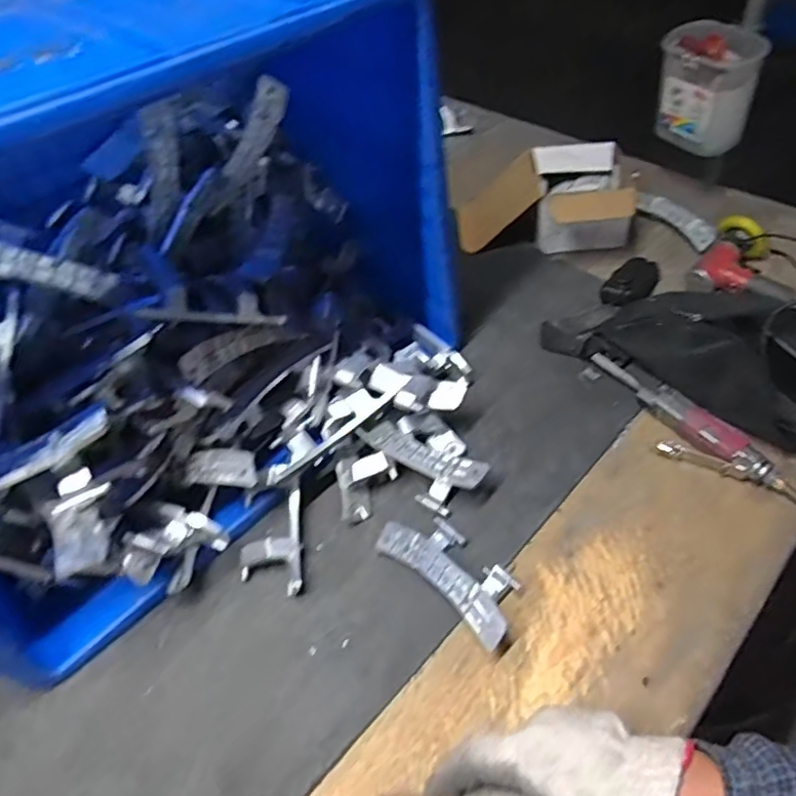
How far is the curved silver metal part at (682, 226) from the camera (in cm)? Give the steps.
Opposite edges: (638, 194), (712, 244)
Actual span ≈ 13.5 cm
Span in pixels = √((712 − 638)² + (244 − 194)²) = 89 px
Focal length ≈ 600 px
Distance = focal length × actual span ÷ span in pixels = 600 × 13.5 ÷ 89 = 91.0 cm
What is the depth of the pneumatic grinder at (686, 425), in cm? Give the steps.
Opposite edges: (590, 359), (780, 478)
Actual span ≈ 24.4 cm
Span in pixels = √((780 − 590)² + (478 − 359)²) = 224 px
Distance = focal length × actual span ÷ span in pixels = 600 × 24.4 ÷ 224 = 65.4 cm
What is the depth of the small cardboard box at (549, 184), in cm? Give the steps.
Opposite edges: (455, 210), (636, 197)
Actual span ≈ 27.4 cm
Span in pixels = √((636 − 455)² + (210 − 197)²) = 181 px
Distance = focal length × actual span ÷ span in pixels = 600 × 27.4 ÷ 181 = 90.8 cm
